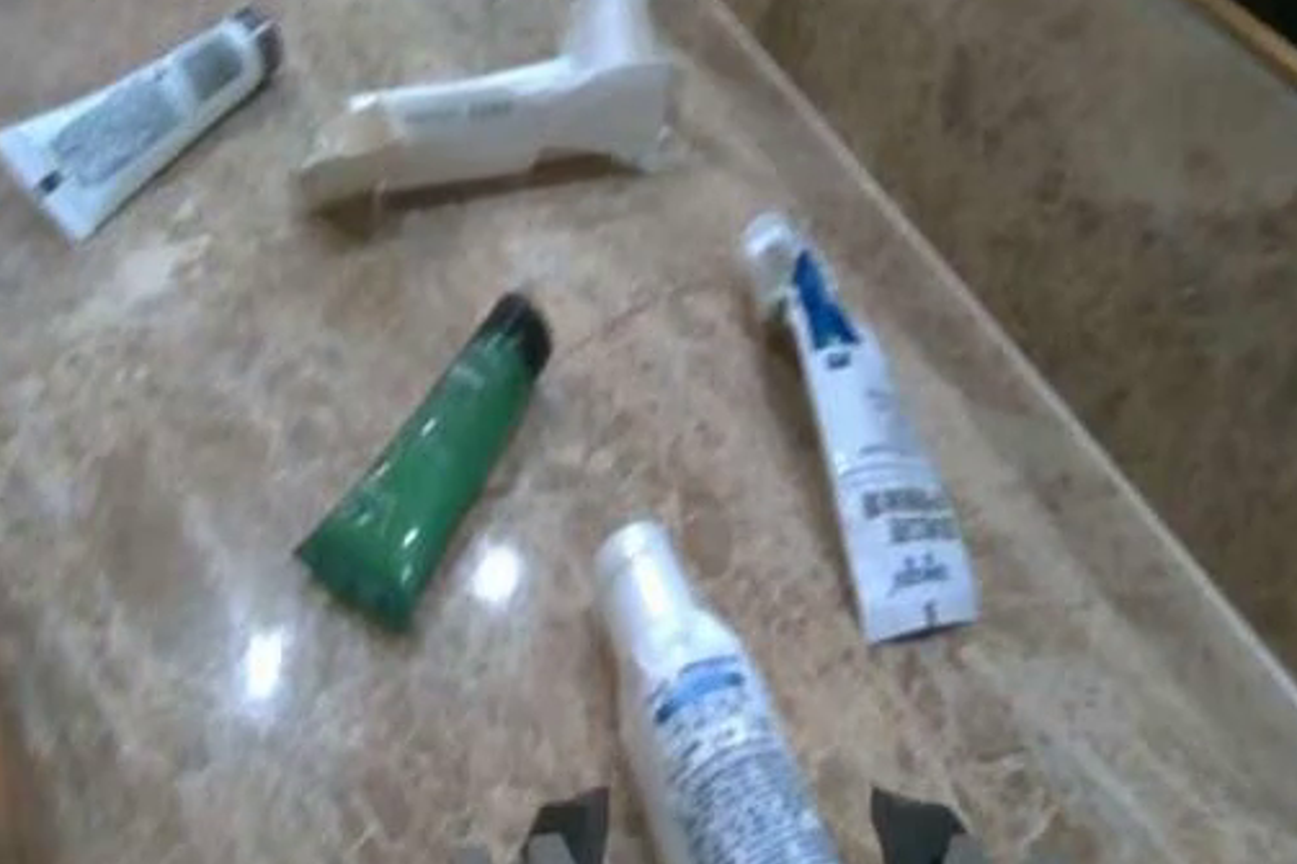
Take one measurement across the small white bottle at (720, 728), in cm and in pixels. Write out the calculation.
Real size: about 3.8 cm
Opposite edges: (631, 763), (771, 710)
Size in pixels = sqrt((771 - 631)^2 + (763 - 710)^2) = 150 px
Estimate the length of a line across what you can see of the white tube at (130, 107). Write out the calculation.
Real size: about 10.9 cm
Opposite edges: (31, 195), (245, 8)
Size in pixels = sqrt((245 - 31)^2 + (195 - 8)^2) = 284 px
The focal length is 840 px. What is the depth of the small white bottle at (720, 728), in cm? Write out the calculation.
Depth = focal length * real size / size in pixels = 840 * 3.8 / 150 = 21.3 cm
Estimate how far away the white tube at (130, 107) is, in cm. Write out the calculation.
Depth = focal length * real size / size in pixels = 840 * 10.9 / 284 = 32.2 cm
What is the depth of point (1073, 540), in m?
0.333
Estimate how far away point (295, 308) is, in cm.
30.3
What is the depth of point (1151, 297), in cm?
33.1
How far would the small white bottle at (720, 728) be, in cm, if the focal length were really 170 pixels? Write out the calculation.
Depth = focal length * real size / size in pixels = 170 * 3.8 / 150 = 4.3 cm
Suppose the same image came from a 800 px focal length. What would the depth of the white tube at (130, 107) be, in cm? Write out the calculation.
Depth = focal length * real size / size in pixels = 800 * 10.9 / 284 = 30.7 cm
